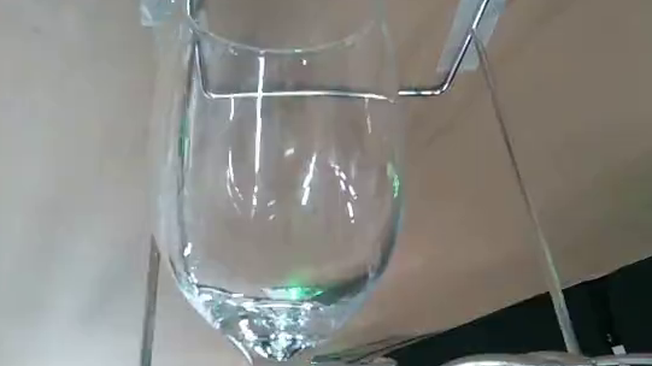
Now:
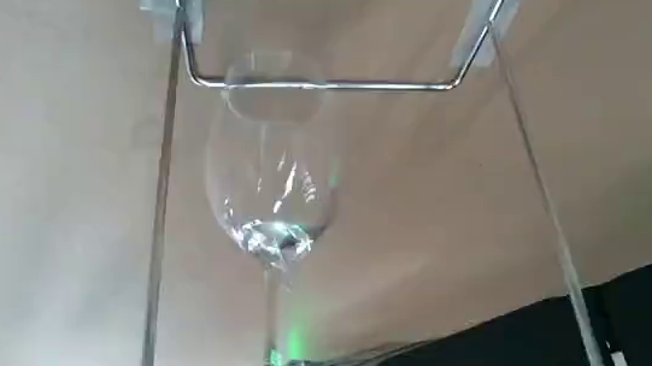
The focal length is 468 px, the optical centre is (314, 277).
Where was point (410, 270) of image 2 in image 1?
[408, 265]
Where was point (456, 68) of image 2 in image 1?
[444, 72]
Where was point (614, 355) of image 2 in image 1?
[615, 348]
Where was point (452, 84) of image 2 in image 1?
[440, 90]
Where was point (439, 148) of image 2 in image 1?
[430, 148]
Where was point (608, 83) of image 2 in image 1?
[592, 85]
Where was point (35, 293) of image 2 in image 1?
[45, 289]
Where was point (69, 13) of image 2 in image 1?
[74, 29]
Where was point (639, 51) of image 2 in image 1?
[620, 54]
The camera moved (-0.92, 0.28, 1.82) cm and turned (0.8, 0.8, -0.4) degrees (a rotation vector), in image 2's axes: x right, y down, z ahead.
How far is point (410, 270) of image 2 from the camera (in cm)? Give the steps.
Match in image 1: (408, 265)
Lens distortion: small
Without the rotation = (408, 265) rotated by (-0.8, -0.8, 0.4) degrees = (401, 272)
Shift in x = 401 − 410 = -9 px, too small to triangulate
Depth ≈ 68.0 cm
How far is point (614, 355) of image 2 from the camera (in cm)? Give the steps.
Match in image 1: (615, 348)
Lens distortion: small
Without the rotation = (615, 348) rotated by (-0.8, -0.8, 0.4) degrees = (606, 356)
Shift in x = 606 − 614 = -8 px, too small to triangulate
Depth ≈ 123.9 cm
